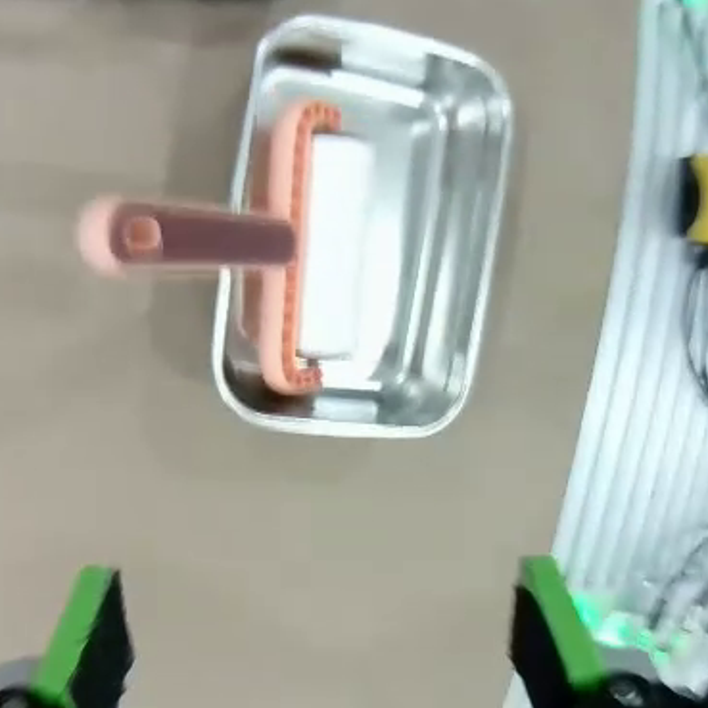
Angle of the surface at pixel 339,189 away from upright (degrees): 87
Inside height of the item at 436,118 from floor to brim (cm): 5.7
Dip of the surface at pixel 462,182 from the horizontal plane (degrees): 84
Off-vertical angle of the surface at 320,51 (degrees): 6
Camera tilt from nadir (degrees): 21
